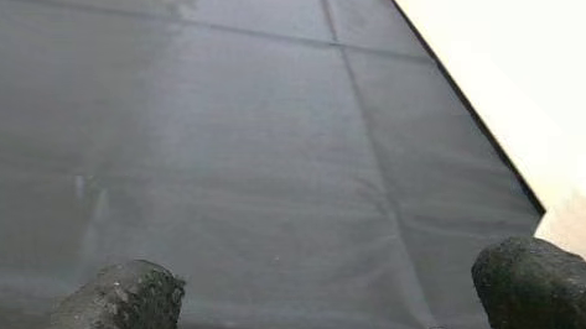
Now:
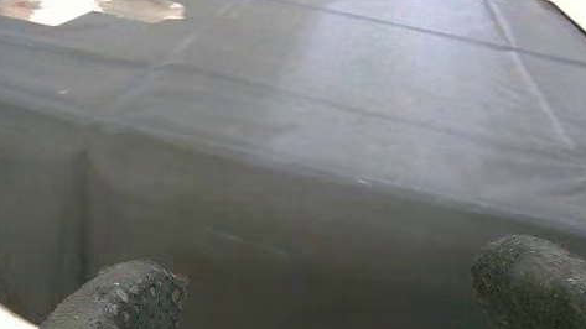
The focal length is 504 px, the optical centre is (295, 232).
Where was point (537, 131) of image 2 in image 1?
[336, 161]
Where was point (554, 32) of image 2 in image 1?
[387, 20]
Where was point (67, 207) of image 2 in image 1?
out of view
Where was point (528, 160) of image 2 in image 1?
[314, 209]
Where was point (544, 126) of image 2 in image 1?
[347, 152]
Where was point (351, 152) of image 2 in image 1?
[48, 238]
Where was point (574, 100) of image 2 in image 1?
[392, 109]
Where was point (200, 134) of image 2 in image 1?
out of view
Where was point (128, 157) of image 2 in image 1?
out of view
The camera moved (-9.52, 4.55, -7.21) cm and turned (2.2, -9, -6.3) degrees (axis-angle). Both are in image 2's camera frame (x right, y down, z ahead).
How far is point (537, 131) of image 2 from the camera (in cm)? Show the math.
Match in image 1: (336, 161)
Lens distortion: small
Without the rotation = (336, 161) rotated by (-2.2, 9, 6.3) degrees = (424, 188)
Disparity in x = 424 - 537 = -113 px
Pixels from centre = 424 - 295 = 129 px
Depth = (focal length × move right - pixels from centre × move ahead) / disparity = (504 × (-9.52) - 129 × (-7.21)) / (-113) = (-4798.08 - (-930.09)) / (-113) = -3867.99 / (-113) = 34.2 cm
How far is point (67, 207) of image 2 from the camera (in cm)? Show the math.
Match in image 1: out of view, so can't triangulate
Estimated depth ≈ 26.1 cm
